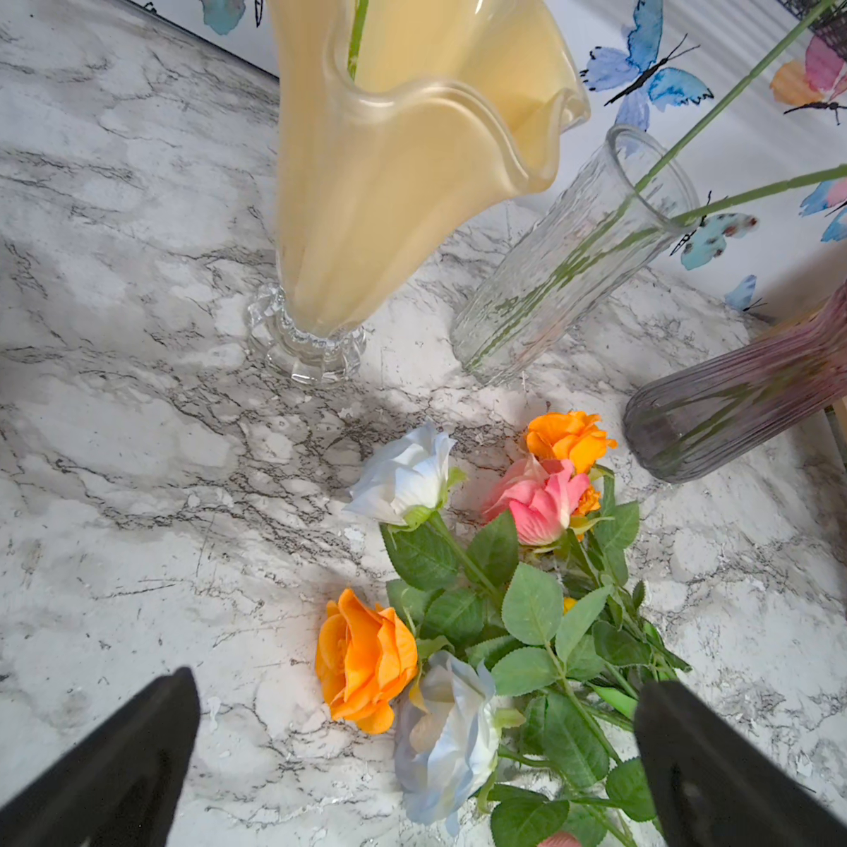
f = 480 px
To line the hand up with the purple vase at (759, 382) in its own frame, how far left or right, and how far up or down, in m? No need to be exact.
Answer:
0.28 metres right / 0.05 metres down.
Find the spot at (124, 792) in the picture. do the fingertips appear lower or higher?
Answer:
Higher.
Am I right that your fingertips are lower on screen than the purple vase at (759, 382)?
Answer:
Yes.
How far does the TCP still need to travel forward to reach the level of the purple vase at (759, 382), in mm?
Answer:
299 millimetres.
